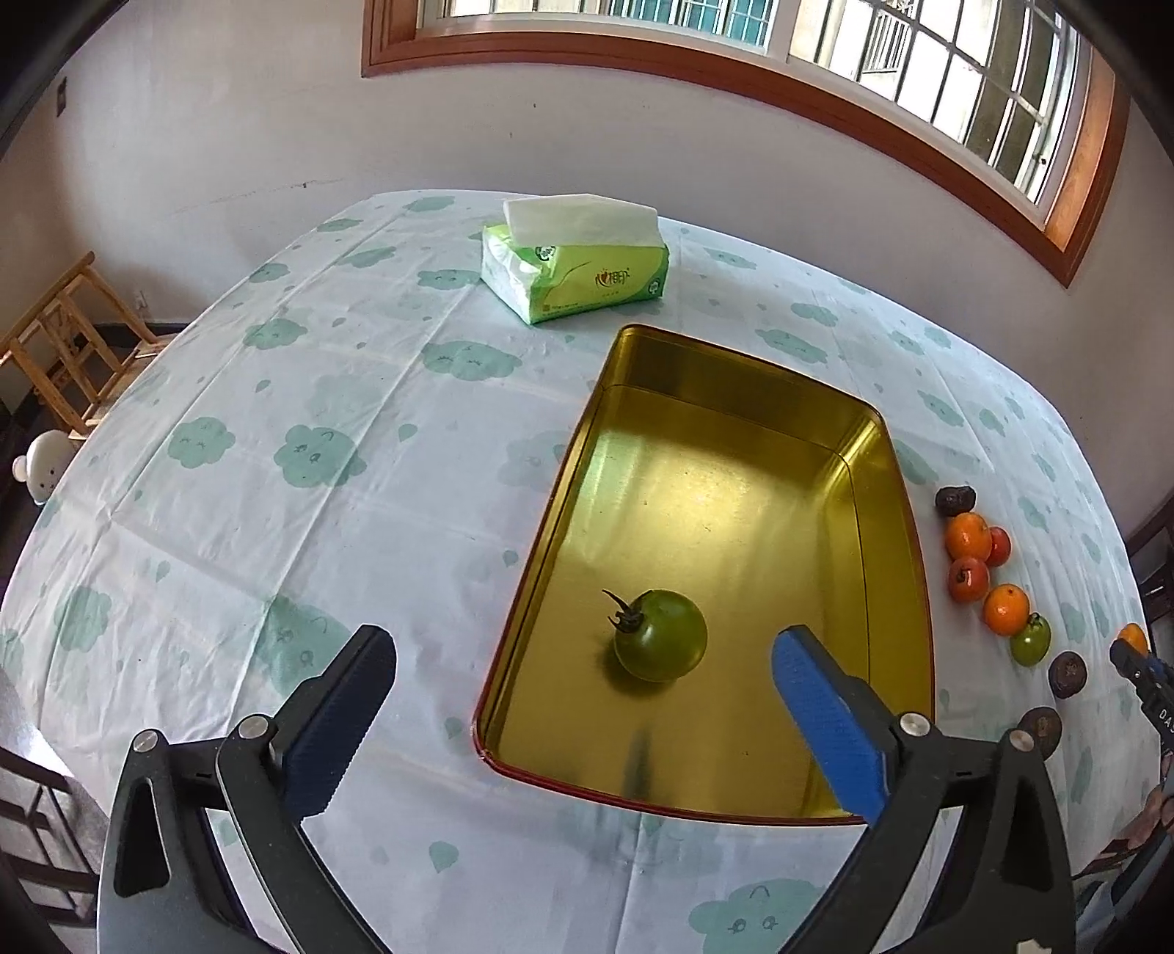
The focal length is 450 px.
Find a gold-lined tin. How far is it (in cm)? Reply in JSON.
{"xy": [873, 514], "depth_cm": 22.6}
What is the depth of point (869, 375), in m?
0.361
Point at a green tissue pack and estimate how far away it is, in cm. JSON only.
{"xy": [574, 258], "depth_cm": 29.9}
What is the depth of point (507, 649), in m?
0.139
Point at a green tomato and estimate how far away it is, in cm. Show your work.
Position in the image: (660, 635)
Edge pixels: (613, 637), (707, 635)
Size in pixels = √((707 − 613)² + (637 − 635)²) = 94 px
Actual size ≈ 3.7 cm
Distance from the camera = focal length × actual size / size in pixels = 450 × 3.7 / 94 = 17.7 cm
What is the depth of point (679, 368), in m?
0.266
